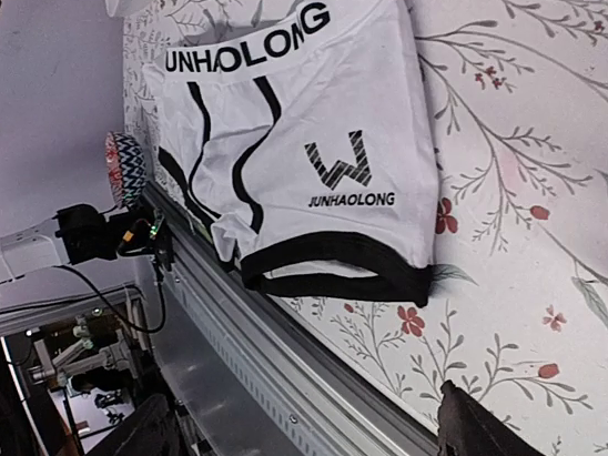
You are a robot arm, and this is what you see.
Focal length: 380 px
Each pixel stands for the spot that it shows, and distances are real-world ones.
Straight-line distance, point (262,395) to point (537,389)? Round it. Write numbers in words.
thirty centimetres
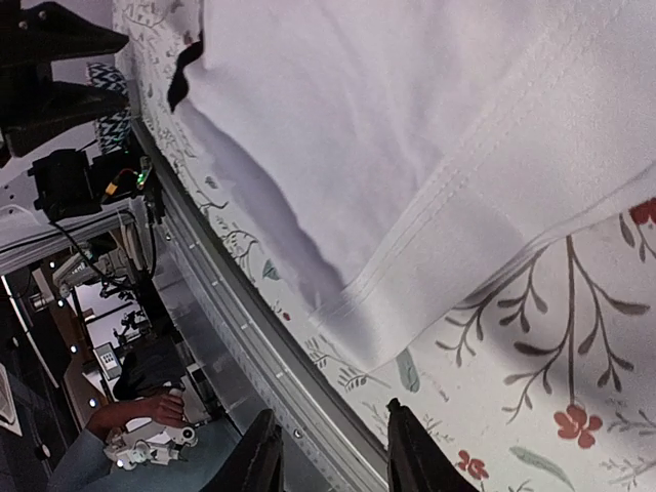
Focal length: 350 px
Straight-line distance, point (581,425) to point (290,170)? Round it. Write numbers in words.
thirteen centimetres
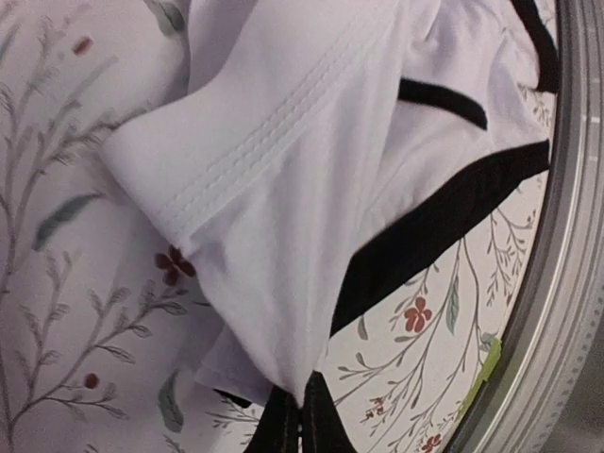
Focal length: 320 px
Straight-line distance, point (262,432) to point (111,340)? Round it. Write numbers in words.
seven centimetres
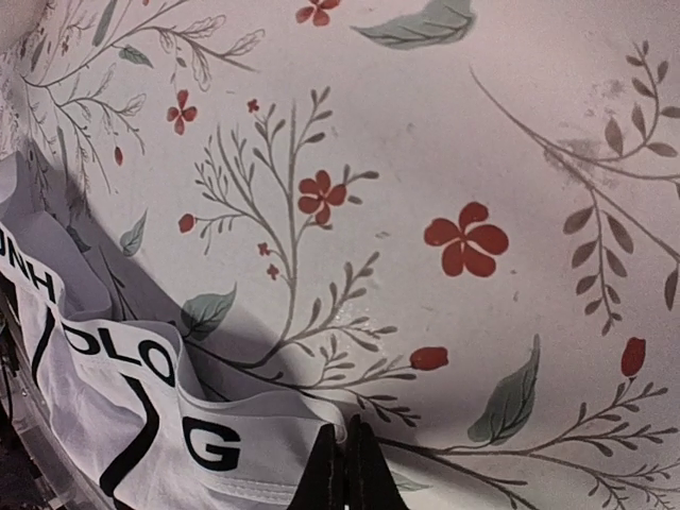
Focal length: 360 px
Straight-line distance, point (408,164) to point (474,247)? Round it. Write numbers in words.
two centimetres
